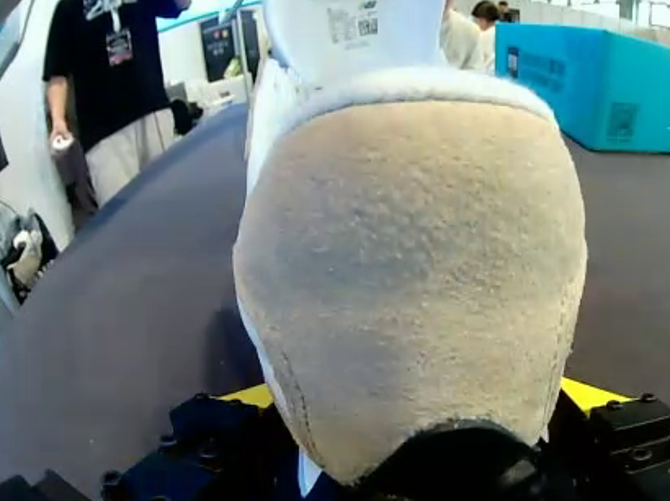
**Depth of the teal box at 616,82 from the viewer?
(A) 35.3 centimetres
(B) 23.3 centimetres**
B

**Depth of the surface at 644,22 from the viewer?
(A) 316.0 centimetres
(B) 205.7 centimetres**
A

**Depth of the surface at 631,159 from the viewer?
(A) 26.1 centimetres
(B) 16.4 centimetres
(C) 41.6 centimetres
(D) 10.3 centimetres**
A

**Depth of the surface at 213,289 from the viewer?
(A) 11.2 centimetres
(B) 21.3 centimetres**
B

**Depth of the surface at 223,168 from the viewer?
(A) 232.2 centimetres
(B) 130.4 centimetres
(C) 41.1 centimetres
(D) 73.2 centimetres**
C

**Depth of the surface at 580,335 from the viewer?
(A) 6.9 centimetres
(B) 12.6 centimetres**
B

